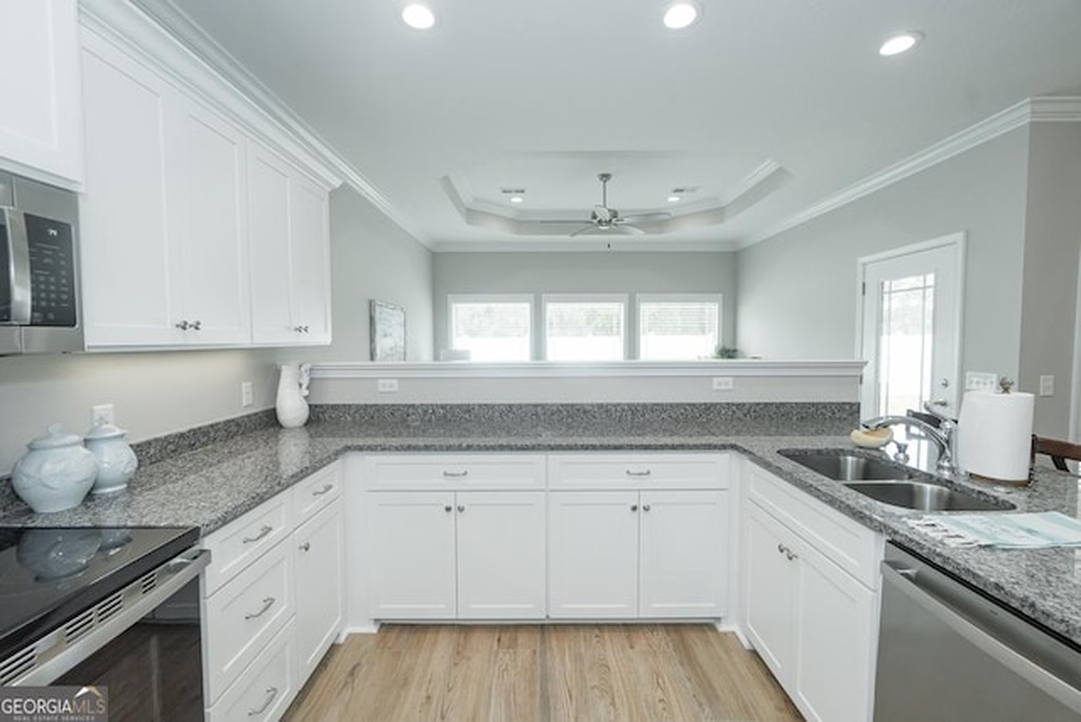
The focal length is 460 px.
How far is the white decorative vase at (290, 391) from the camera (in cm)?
243.6
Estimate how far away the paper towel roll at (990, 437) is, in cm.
143.5
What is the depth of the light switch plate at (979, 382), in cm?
284.0
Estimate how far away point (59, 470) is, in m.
1.24
